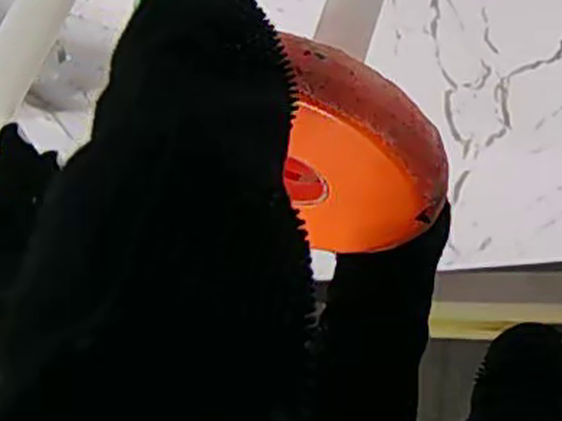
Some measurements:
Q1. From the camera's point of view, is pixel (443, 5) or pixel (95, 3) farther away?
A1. Pixel (95, 3).

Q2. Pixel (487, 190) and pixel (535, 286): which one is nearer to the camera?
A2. Pixel (487, 190).

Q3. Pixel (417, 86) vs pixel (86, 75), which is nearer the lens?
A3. Pixel (417, 86).

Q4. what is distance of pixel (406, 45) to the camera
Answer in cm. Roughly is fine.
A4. 32 centimetres.

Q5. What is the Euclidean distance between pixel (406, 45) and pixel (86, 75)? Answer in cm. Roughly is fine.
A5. 19 centimetres.

